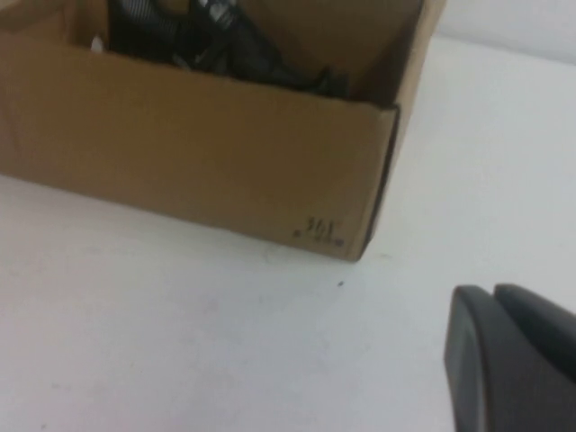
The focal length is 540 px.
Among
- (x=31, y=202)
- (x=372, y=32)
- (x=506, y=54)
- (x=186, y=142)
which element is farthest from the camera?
(x=506, y=54)

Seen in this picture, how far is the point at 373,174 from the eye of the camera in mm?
344

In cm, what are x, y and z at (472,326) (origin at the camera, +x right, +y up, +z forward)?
(3.5, -1.9, 10.0)

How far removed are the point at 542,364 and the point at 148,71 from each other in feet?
1.011

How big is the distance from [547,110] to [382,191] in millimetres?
350

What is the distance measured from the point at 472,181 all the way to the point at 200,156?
0.843 ft

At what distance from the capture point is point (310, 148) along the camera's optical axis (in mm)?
343

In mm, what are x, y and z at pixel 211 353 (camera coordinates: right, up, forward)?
(-43, -81, 334)

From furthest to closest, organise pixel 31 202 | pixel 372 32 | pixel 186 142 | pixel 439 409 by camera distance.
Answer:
pixel 372 32 > pixel 31 202 > pixel 186 142 > pixel 439 409

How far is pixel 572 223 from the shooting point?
1.486 ft

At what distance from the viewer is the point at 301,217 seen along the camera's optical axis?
1.258 ft

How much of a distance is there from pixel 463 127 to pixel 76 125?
37.9cm

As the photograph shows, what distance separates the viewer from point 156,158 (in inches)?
15.22

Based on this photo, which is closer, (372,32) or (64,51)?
(64,51)

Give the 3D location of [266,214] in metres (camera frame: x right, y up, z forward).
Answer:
(-0.010, 0.005, 0.391)

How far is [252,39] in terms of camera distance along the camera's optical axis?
1.584 ft

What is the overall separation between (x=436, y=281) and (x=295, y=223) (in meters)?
0.110

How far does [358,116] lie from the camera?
319mm

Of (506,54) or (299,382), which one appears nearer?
(299,382)

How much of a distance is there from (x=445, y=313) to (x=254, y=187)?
15.7 cm

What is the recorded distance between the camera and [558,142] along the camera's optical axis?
55.1 cm

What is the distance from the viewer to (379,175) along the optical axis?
0.346m
